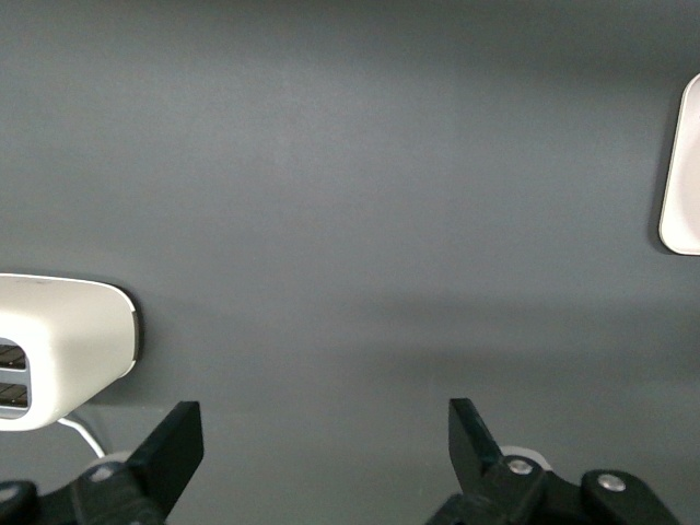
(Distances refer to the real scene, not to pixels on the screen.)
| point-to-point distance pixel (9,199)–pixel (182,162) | 24 cm |
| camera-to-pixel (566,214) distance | 53 cm |
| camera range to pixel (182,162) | 54 cm |
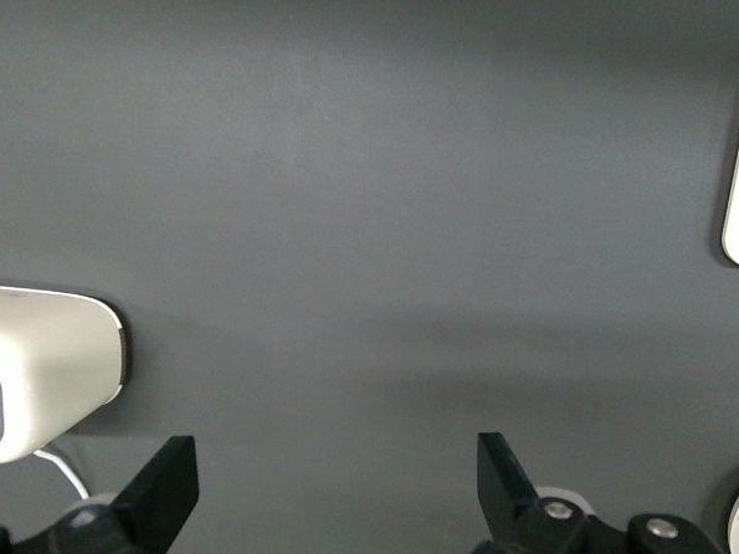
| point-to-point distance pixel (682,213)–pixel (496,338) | 24 cm |
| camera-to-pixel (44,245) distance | 56 cm |
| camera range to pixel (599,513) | 59 cm |
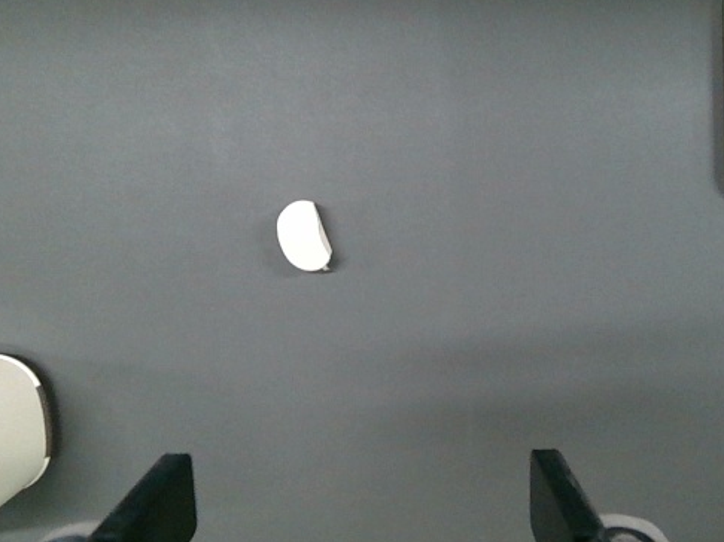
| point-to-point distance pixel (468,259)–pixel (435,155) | 10 cm |
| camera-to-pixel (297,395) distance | 57 cm |
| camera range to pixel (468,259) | 55 cm |
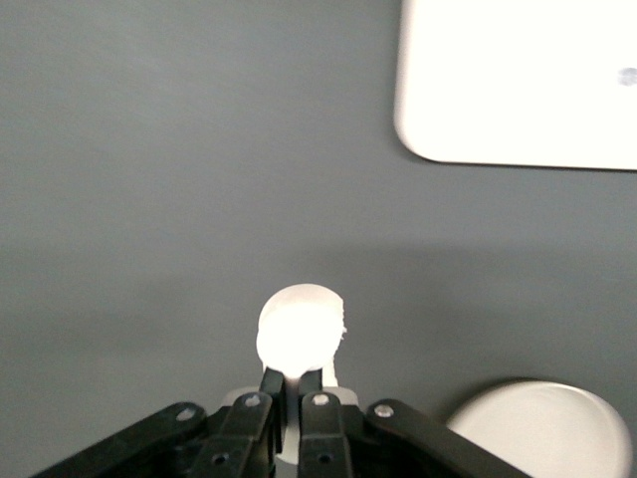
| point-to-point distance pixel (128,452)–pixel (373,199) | 29 cm |
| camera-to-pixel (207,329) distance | 37 cm |
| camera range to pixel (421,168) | 35 cm |
